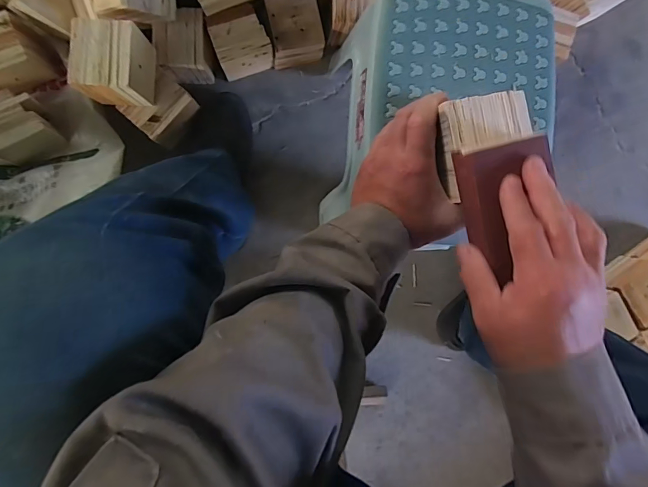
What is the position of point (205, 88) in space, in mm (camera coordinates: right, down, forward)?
(-218, -287, 711)

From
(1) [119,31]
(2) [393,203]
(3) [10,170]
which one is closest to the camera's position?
(2) [393,203]

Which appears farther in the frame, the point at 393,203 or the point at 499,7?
the point at 499,7

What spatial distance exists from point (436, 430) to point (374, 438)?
0.119 meters

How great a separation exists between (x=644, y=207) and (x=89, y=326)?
0.988 meters

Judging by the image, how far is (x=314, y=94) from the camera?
728 mm

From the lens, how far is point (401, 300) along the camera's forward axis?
30.21 inches

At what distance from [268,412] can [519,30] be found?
0.476m

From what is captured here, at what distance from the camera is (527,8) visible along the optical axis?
0.438 meters

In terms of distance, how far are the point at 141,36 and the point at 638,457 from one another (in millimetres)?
709

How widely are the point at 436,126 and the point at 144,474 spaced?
33.0 cm

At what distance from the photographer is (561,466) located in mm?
275

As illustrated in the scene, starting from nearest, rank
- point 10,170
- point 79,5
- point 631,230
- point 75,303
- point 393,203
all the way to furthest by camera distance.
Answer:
point 75,303, point 393,203, point 79,5, point 10,170, point 631,230

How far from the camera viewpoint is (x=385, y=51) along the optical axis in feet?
1.418

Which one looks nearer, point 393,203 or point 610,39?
point 393,203

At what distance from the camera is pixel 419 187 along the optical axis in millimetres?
369

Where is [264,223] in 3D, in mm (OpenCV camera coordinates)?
(-110, -40, 741)

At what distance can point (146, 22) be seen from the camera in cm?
61.3

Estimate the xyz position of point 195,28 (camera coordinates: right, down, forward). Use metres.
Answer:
(-0.210, -0.352, 0.622)

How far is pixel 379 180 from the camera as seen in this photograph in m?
0.392

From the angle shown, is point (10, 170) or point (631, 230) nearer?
point (10, 170)

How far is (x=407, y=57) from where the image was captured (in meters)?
0.434

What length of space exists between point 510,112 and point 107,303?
1.160 feet
